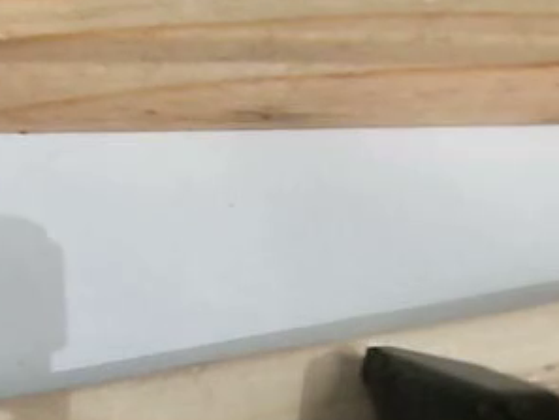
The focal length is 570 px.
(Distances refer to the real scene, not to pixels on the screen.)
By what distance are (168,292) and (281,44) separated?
59 mm

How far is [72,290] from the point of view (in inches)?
4.68

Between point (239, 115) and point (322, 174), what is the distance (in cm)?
2.5

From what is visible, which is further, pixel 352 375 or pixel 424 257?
pixel 424 257

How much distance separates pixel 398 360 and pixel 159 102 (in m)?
0.09

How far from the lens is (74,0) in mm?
124

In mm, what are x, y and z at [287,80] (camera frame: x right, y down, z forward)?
(1, -29, 145)

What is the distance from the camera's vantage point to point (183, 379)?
0.316 ft

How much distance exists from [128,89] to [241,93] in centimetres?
2.7

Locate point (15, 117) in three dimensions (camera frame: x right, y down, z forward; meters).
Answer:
(-0.061, -0.022, 0.132)

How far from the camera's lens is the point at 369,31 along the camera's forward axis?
14.4cm

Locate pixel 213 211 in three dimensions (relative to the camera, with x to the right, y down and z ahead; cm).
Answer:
(-1.6, 0.0, 14.0)

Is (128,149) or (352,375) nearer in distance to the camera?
(352,375)

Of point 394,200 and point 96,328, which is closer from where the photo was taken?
point 96,328

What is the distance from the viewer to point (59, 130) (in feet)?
0.45

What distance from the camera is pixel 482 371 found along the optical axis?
0.273 ft

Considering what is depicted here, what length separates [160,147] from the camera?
0.475 ft

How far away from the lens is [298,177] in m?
0.15

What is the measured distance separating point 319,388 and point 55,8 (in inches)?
3.65

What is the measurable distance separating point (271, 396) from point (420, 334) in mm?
35

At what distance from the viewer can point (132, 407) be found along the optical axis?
91mm
